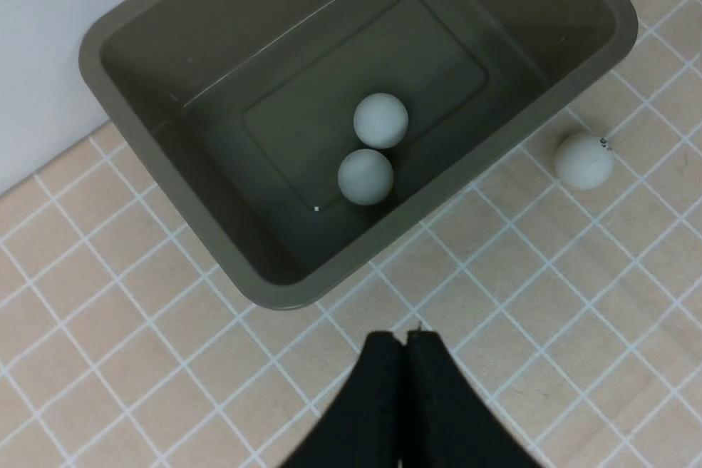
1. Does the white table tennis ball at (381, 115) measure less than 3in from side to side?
Yep.
